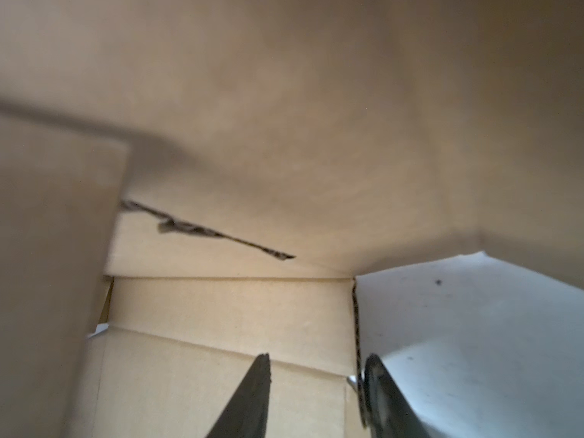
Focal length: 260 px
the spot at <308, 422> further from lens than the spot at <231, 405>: yes
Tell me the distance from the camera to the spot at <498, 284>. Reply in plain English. The estimated depth of the spot at <498, 284> from the camera is 9.8 centimeters.
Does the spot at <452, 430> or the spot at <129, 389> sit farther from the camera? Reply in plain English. Of the spot at <452, 430> and the spot at <129, 389>, the more distant from the viewpoint is the spot at <129, 389>.
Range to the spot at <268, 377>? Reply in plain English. The distance from the camera to the spot at <268, 377> comes out to 9.5 centimeters.
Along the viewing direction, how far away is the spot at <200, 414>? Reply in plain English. The picture puts the spot at <200, 414> at a depth of 18.0 centimeters.
